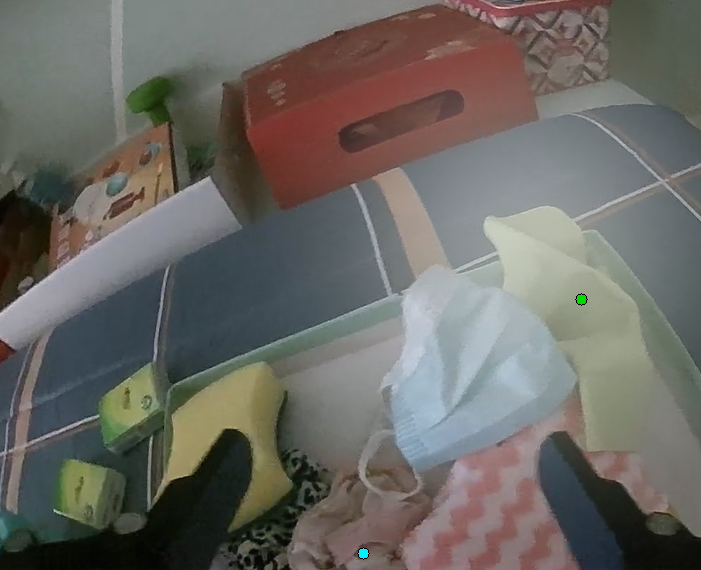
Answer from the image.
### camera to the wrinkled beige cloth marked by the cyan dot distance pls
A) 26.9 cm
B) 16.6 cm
B

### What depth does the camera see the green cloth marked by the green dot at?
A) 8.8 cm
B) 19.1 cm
B

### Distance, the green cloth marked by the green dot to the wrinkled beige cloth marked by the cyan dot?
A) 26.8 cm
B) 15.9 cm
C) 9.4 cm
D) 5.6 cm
B

